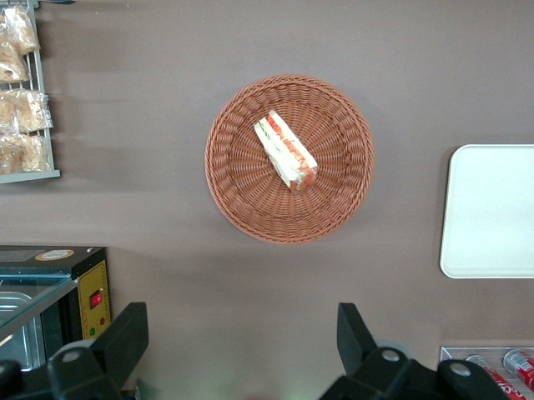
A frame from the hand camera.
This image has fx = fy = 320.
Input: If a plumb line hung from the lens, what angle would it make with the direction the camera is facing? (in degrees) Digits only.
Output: 9
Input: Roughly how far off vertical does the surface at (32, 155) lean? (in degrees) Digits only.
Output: 80
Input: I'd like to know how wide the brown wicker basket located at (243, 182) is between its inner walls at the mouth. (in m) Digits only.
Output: 0.274
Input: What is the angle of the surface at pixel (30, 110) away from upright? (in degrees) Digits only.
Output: 80
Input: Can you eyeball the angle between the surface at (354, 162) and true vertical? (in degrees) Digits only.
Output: 29
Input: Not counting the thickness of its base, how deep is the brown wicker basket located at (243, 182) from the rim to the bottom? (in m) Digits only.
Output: 0.046
